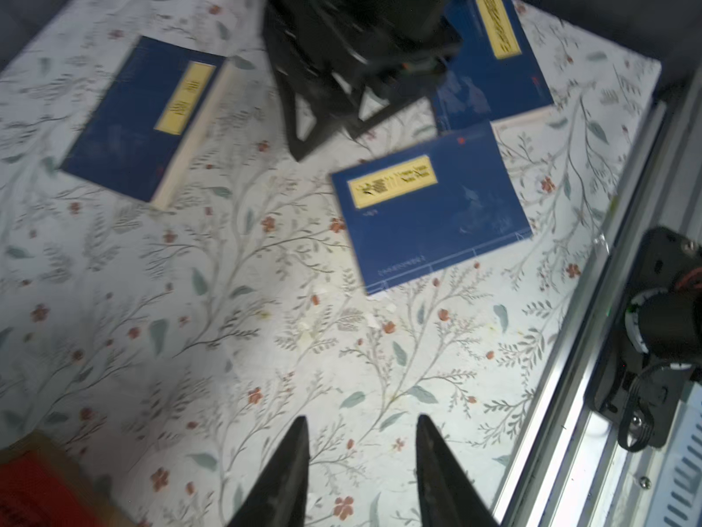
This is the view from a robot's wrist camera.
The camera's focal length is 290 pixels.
- camera range to the spot at column 340, row 274: 12.2 inches
- the spot at column 520, row 311–the spot at column 670, row 400 distance: 5.8 inches
- the spot at column 574, row 508 range from camera: 10.1 inches
- far object the spot at column 174, row 509 vs the spot at column 35, row 81: the spot at column 35, row 81
